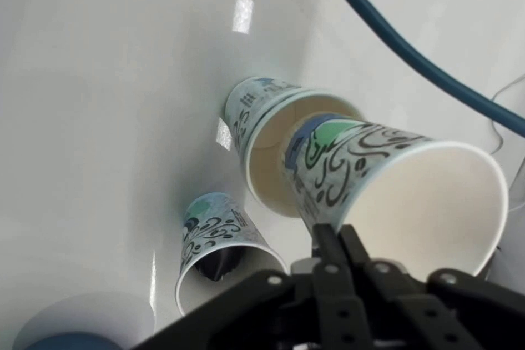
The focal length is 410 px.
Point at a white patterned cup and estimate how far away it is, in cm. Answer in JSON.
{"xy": [439, 208], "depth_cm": 20.2}
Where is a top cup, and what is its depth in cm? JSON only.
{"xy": [269, 104], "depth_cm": 26.4}
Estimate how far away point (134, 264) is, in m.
0.413
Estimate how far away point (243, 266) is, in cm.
37.0
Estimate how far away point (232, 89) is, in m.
0.353
